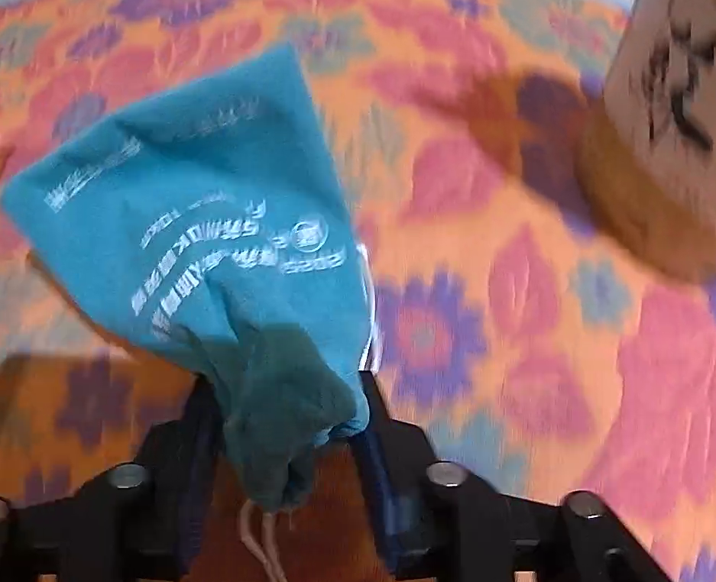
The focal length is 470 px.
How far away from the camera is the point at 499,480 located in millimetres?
123

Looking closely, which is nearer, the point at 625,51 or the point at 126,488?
the point at 126,488

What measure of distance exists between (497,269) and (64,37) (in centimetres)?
29.0

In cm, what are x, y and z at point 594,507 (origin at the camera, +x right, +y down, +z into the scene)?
(4.4, 3.9, 7.2)

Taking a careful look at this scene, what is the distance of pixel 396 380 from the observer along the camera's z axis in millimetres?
136

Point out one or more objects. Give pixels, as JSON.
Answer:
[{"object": "teal drawstring pouch", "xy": [199, 213]}]

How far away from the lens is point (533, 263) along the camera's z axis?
0.158m

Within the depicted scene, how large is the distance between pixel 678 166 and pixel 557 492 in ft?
0.352

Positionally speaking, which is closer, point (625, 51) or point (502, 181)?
point (625, 51)

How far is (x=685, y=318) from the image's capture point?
150 millimetres

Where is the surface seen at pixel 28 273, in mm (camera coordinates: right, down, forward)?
(-122, -5, 145)

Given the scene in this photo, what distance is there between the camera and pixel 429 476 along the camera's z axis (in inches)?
3.18

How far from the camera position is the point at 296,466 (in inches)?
3.73

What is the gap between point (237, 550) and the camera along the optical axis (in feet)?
0.361

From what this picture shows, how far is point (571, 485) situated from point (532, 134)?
5.61 inches

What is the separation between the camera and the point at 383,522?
0.076m

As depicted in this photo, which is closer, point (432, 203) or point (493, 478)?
point (493, 478)

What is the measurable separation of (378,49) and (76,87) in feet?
0.529
